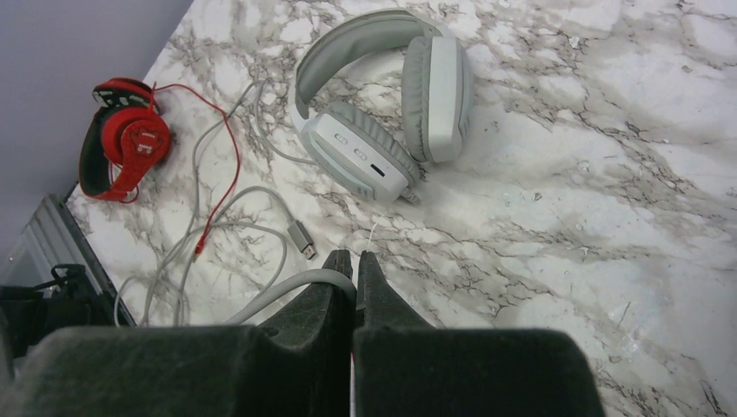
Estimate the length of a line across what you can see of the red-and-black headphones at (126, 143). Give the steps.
True size ≈ 17.9 cm
Edge pixels: (115, 200), (139, 82)
Size in pixels = √((139 - 115)² + (200 - 82)²) = 120 px
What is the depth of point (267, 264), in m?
0.441
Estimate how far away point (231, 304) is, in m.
0.451
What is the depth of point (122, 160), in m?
0.517
